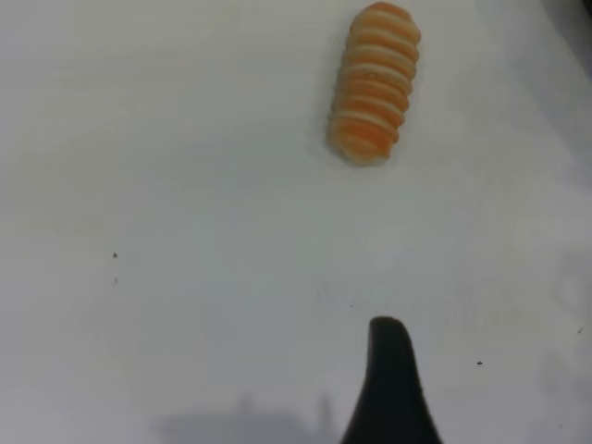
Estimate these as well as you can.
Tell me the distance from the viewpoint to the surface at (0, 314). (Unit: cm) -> 43.3 cm
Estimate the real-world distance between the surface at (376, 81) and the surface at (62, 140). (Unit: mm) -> 267 mm
